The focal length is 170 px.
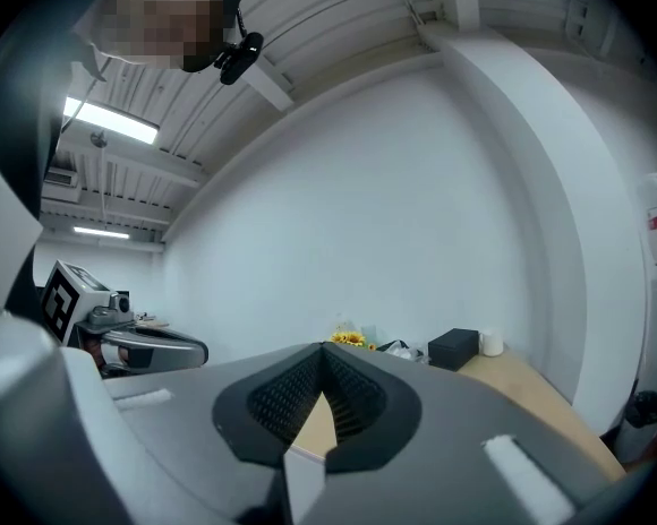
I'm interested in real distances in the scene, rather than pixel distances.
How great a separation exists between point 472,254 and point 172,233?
143.00 inches

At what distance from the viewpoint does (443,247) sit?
2.437 feet

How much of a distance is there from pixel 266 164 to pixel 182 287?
6.573 feet

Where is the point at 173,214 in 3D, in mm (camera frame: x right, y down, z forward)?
(-2357, -734, 2026)

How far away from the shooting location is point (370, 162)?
92.4cm

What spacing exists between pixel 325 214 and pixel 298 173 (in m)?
0.409

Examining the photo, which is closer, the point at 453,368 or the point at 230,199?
the point at 453,368

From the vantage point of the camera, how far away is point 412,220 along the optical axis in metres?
0.817

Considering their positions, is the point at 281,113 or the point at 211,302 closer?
the point at 281,113

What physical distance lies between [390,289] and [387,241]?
24.8cm

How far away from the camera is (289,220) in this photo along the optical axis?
1156mm

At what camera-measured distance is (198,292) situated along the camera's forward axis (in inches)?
66.89

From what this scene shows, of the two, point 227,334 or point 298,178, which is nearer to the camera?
point 298,178

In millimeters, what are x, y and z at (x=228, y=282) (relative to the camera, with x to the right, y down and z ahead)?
(-918, 183, 1431)

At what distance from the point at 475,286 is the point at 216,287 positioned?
1.999 meters

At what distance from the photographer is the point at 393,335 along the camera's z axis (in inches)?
32.00

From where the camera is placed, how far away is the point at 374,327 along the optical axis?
84.7 cm

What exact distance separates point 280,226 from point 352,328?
2.746 feet

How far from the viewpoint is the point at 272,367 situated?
7.5 centimetres

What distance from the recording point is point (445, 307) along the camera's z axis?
0.717 metres

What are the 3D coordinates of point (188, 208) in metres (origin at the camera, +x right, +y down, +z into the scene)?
(-1.869, -0.720, 1.852)

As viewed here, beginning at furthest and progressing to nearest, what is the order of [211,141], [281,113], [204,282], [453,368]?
[204,282] → [211,141] → [281,113] → [453,368]

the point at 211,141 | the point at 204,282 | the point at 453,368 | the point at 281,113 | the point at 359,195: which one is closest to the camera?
the point at 453,368
